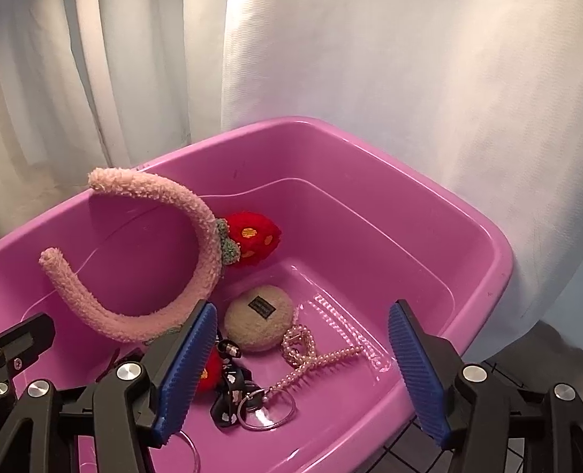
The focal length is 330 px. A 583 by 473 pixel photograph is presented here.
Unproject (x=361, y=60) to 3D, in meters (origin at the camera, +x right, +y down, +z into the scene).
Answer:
(0.059, -0.150, 0.247)

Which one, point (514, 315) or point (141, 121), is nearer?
point (514, 315)

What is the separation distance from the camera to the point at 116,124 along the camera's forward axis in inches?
14.24

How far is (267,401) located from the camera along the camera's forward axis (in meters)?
0.267

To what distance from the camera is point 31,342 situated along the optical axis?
101mm

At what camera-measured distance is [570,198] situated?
12.9 centimetres

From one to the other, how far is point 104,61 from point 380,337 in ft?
1.438

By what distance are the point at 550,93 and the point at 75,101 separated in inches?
18.13

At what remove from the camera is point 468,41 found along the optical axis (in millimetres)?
175

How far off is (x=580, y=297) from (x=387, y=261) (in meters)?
0.198

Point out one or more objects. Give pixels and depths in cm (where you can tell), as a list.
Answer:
- fuzzy pink headband (194, 219): 25.5 cm
- beige puff hair tie (258, 310)
- pink plastic tub (408, 198): 23.7 cm
- black polka-dot bow (232, 396): 25.8 cm
- pearl clip (312, 356): 28.2 cm

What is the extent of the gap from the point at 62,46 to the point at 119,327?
32.1cm

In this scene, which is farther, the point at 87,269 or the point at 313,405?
the point at 313,405

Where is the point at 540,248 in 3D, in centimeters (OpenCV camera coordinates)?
(15.2, 0.8, 15.9)

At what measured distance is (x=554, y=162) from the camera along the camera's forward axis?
13.1 cm

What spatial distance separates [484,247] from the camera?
0.187 m

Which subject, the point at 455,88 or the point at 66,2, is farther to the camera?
the point at 66,2

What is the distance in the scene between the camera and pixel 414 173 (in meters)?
0.231
